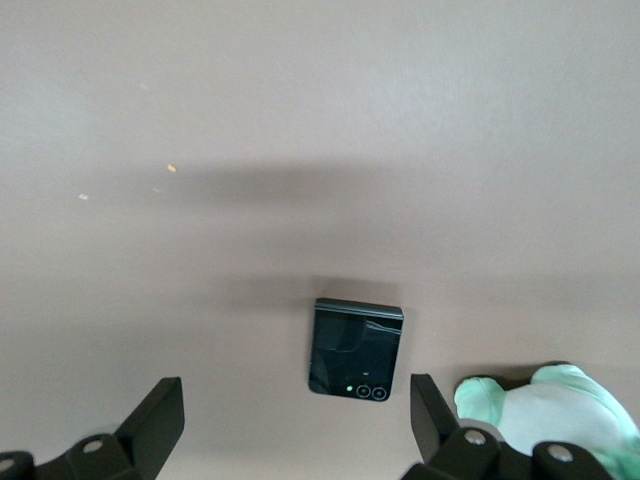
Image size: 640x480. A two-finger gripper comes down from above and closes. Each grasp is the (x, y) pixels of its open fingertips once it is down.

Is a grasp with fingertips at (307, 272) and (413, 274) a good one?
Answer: No

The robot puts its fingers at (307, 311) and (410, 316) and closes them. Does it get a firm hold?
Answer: Yes

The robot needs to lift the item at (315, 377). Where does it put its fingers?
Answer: [[299, 341], [407, 355]]

